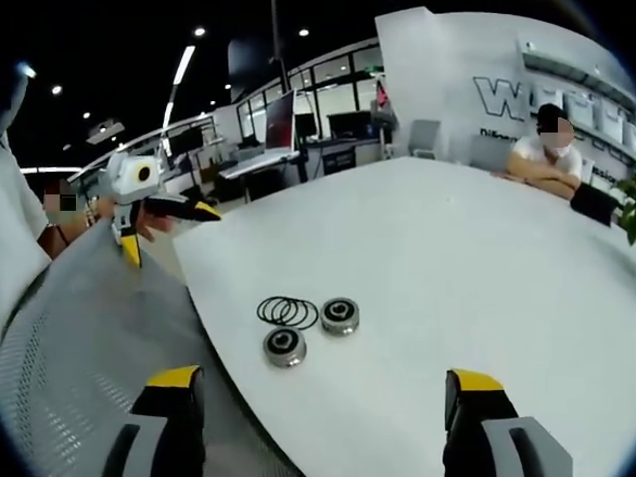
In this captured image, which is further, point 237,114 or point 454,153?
point 237,114

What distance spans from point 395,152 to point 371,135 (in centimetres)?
36.1

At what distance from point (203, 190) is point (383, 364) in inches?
164.26

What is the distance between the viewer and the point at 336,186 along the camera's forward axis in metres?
0.718

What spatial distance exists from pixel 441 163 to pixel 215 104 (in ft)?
17.893

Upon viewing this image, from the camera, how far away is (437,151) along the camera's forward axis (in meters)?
1.957

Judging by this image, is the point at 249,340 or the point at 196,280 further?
the point at 196,280

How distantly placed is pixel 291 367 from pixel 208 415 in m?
0.095

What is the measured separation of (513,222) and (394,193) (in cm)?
32.8

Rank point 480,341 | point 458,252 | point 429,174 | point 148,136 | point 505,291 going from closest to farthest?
point 480,341 → point 505,291 → point 458,252 → point 429,174 → point 148,136

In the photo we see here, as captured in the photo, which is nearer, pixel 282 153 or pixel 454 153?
pixel 282 153

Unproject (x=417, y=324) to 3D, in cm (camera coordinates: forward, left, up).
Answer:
(21.6, -10.6, -9.0)

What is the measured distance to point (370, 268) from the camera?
1.033 feet

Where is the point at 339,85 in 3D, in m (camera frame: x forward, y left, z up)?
(3.293, -0.332, 2.634)

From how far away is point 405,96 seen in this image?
6.694ft

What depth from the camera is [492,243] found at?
1.063 ft

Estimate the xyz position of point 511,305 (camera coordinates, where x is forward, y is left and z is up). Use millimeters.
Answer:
(201, -241, -78)

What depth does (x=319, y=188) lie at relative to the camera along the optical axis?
72.5 cm

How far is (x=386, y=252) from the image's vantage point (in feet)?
1.135

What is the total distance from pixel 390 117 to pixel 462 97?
33.91 inches

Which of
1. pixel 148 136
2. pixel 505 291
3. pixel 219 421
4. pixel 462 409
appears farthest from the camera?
pixel 148 136

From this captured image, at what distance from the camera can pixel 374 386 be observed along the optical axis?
0.537 feet

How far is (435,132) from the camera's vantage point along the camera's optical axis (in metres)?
1.897
